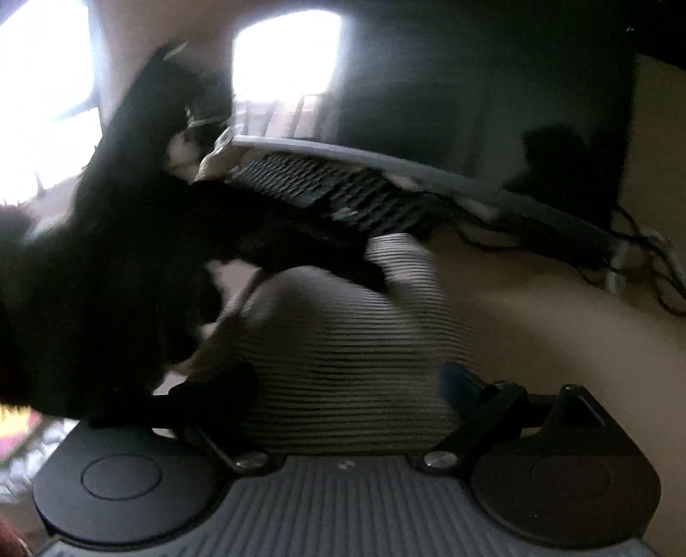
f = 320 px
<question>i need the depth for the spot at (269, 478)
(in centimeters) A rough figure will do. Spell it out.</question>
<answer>Five centimetres.</answer>
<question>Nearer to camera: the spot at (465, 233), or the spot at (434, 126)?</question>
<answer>The spot at (434, 126).</answer>
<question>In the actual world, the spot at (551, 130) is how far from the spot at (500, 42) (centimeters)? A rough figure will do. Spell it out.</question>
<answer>Nine centimetres.</answer>
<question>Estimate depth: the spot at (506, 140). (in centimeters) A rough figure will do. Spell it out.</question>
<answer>Twenty-two centimetres.</answer>
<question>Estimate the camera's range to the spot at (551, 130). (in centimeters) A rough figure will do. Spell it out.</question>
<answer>Eighteen centimetres.</answer>
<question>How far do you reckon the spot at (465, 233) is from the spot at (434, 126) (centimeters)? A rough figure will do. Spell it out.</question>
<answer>Seventeen centimetres.</answer>
